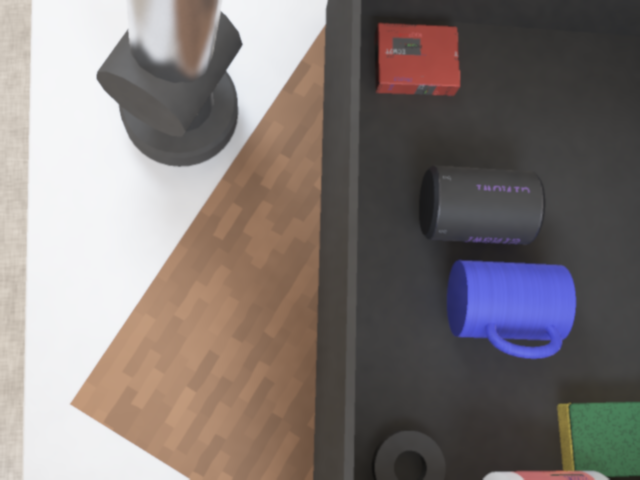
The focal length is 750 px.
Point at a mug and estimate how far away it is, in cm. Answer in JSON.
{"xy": [511, 304], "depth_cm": 70.3}
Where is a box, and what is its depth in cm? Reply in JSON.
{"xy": [416, 59], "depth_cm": 80.2}
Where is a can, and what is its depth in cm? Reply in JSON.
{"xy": [481, 205], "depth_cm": 72.2}
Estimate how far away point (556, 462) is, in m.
0.747
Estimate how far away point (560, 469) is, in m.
0.746
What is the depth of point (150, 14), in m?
0.515
